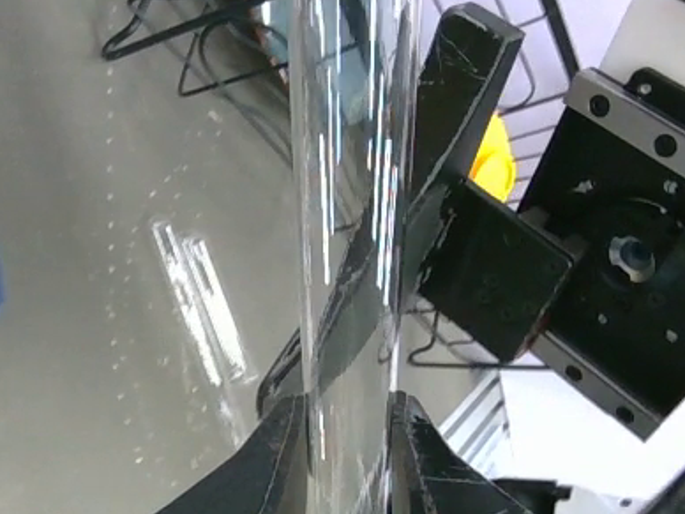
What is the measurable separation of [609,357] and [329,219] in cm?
13.0

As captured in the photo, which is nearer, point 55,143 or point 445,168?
point 445,168

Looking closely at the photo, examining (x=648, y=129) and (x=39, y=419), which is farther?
(x=39, y=419)

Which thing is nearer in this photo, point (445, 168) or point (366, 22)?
point (366, 22)

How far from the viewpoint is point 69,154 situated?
1.161 feet

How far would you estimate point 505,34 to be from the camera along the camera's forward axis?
0.182 metres

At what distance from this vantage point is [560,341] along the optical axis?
0.221m

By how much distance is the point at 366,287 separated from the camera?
12.7cm

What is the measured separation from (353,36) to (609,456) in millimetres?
810

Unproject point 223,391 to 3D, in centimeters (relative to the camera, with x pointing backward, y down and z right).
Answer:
(-42.3, 8.3, -7.4)

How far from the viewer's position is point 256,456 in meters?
0.103

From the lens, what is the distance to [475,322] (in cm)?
22.8

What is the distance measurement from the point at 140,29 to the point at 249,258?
15.3 cm

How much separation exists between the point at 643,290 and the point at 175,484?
0.283 m

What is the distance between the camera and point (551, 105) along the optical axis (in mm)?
723

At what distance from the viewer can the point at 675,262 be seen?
181 millimetres

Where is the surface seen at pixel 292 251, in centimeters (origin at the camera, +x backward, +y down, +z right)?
(-50.5, -0.3, -3.7)
